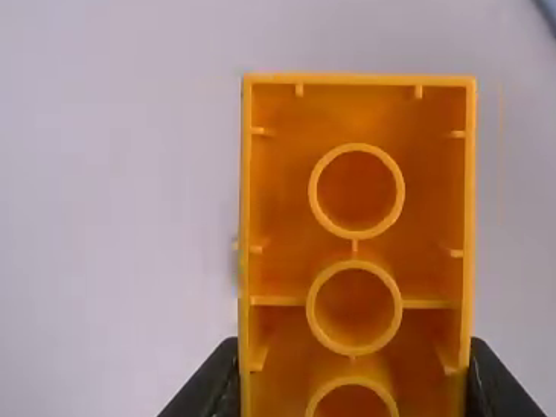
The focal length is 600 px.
> depth from camera for the point at 500,63
approx. 49.7 cm
> Checking: how far is the point at 380,244 from the point at 90,157?
approx. 25.9 cm
> What's the as-the-crow-flies distance from the point at 125,79 to the point at 500,63?
approx. 32.5 cm
> Check whether the distance from the camera to the point at 90,157 is below 70 cm.
yes
